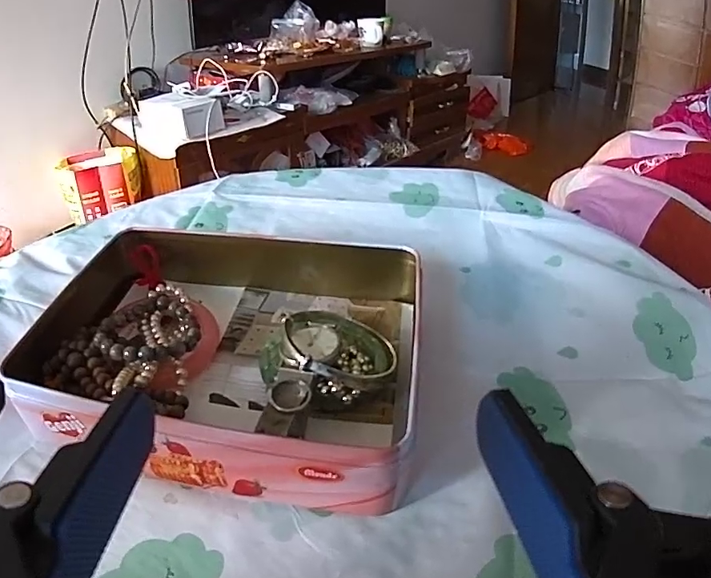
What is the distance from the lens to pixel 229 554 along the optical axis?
177 mm

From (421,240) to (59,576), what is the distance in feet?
1.122

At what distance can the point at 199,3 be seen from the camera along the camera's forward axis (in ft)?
4.220

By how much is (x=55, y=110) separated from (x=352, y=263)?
139.8 centimetres

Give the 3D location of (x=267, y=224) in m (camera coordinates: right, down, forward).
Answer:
(-0.071, -0.052, 0.390)

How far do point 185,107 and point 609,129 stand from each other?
9.393 feet

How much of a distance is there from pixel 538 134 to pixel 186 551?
284.1 cm

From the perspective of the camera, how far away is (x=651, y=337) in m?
0.275

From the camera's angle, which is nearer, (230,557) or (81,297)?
(230,557)

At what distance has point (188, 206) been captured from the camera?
406 mm

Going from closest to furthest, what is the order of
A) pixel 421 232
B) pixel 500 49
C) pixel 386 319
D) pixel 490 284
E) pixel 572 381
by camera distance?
pixel 572 381 < pixel 386 319 < pixel 490 284 < pixel 421 232 < pixel 500 49

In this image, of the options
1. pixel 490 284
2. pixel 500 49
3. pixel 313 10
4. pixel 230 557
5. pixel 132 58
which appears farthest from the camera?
pixel 500 49

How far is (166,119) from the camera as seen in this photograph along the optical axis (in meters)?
1.125

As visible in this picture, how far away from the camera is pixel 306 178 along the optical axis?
0.455 meters

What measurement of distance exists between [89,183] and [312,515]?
1.321 metres

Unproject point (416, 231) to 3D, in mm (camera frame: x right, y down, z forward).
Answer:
(48, -45, 382)

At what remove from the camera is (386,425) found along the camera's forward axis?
0.235 meters

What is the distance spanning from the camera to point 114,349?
0.758 ft

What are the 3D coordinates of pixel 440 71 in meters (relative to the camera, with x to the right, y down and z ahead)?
(0.353, -0.854, 1.801)

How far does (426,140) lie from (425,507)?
1899 mm

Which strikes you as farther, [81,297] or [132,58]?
[132,58]

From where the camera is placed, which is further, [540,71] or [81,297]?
[540,71]

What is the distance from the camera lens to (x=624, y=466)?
8.13 inches
